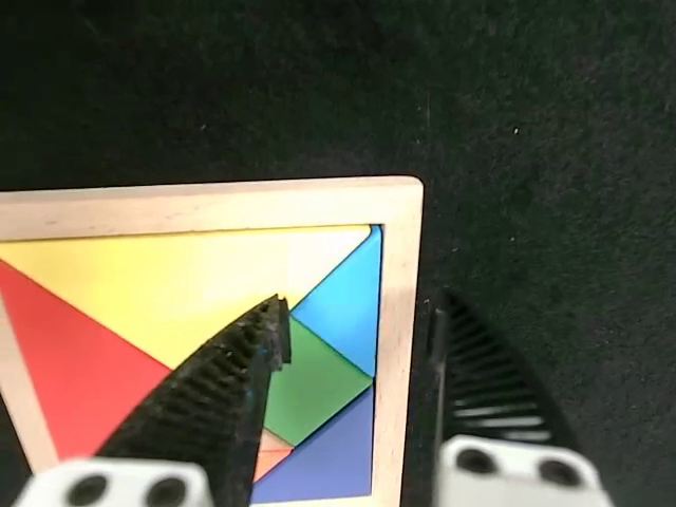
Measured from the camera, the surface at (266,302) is 0.13 m away.
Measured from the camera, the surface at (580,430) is 0.18 m away.
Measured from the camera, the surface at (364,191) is 0.13 m away.
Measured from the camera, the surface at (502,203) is 0.14 m away.
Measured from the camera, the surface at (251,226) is 0.13 m away.
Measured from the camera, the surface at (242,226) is 0.13 m away.
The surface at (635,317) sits 0.17 m from the camera.
